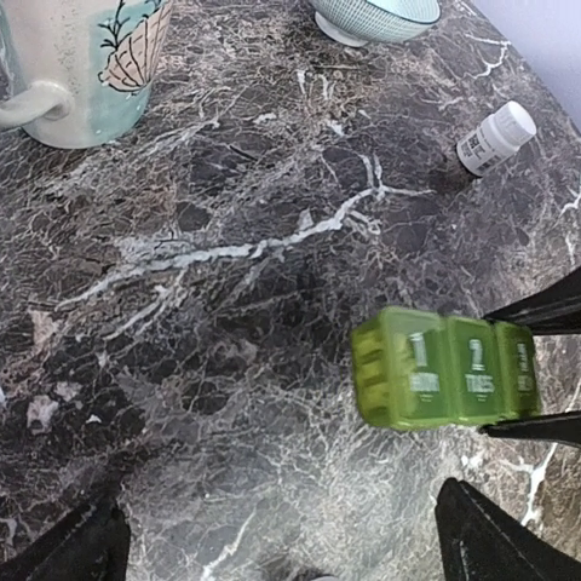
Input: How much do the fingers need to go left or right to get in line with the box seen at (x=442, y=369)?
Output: 5.4 cm right
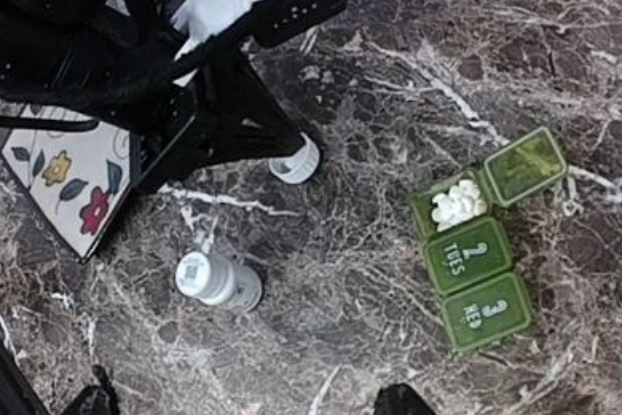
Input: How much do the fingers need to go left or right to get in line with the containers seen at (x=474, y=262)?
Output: 10.9 cm right
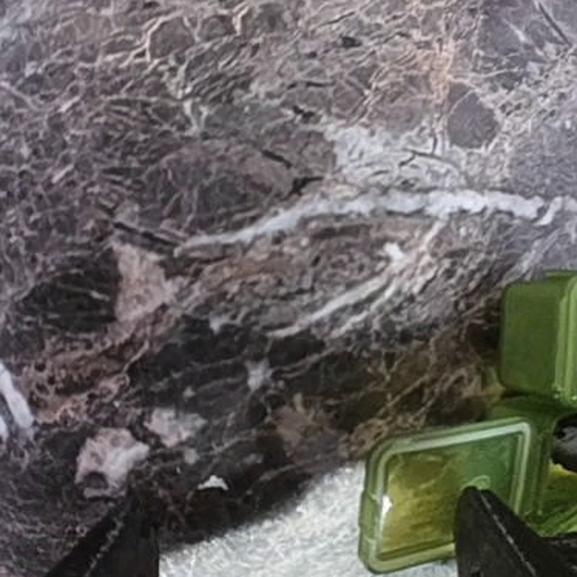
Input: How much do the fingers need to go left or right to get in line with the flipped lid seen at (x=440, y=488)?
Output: 2.5 cm right
